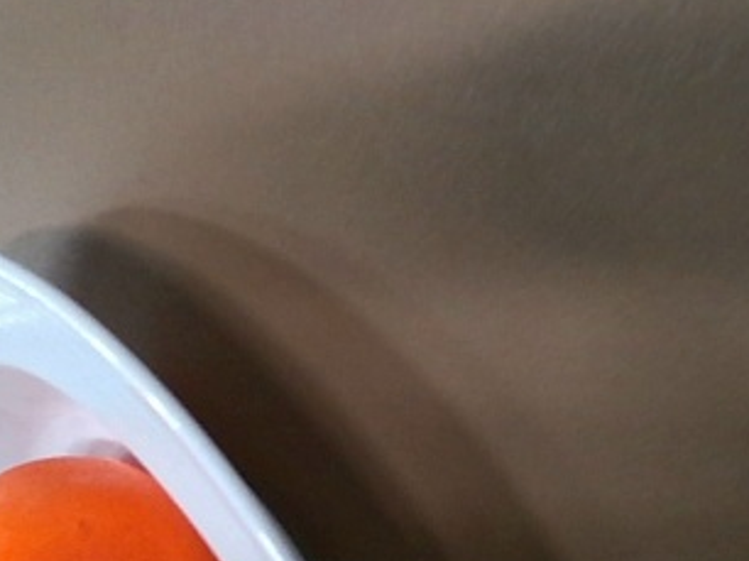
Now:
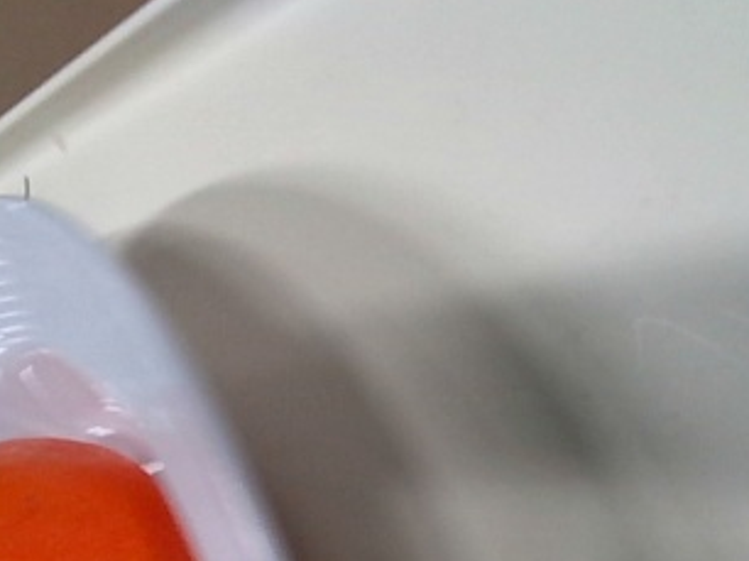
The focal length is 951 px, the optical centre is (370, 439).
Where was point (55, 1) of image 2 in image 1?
out of view
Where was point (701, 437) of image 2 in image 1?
out of view
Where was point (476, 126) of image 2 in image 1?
out of view
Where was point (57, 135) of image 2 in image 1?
out of view
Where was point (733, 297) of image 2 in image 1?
out of view
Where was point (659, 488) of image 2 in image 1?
out of view
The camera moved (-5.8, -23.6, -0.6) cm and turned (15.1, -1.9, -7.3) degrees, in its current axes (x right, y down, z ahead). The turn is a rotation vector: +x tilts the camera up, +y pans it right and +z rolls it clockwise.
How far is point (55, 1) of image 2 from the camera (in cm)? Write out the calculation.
Same point in image 1: out of view, so can't triangulate
Depth by eye ≈ 24.5 cm
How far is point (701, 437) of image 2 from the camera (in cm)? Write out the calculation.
Same point in image 1: out of view, so can't triangulate
Depth by eye ≈ 12.6 cm
